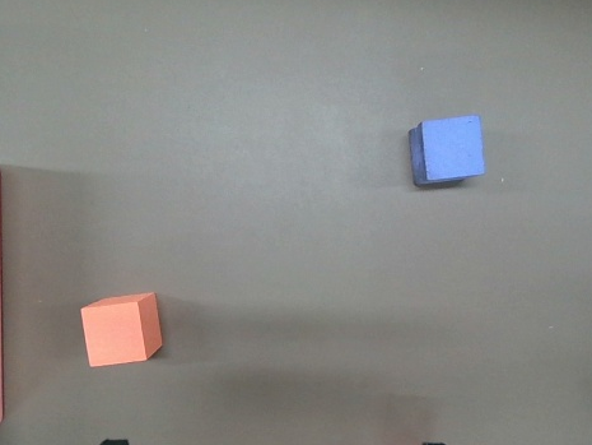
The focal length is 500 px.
Q1. From the camera's view, is the claim 'the orange cube @ <124, 330> is not right of the purple cube @ <448, 151>' mistaken?
A1. no

Q2. If the camera had to dodge the orange cube @ <124, 330>, which way should it dodge, right or left?
A2. right

Q3. Sliding a ruler held flat across the picture from its top edge downward, which of the purple cube @ <448, 151> or the orange cube @ <124, 330> does the ruler reach first?
A3. the purple cube

Q4. Would pulling the purple cube @ <448, 151> to the left bring it closer to the centre of the photo?
A4. yes

